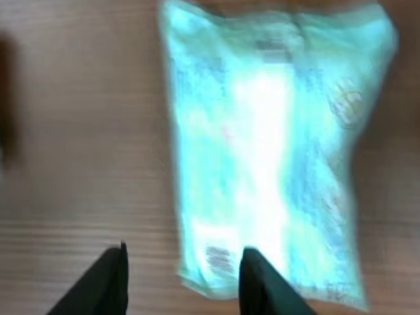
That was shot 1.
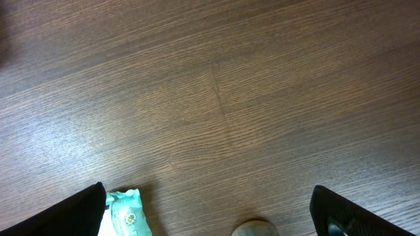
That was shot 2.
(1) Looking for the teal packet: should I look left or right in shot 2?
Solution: left
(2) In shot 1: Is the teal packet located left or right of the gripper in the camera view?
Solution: right
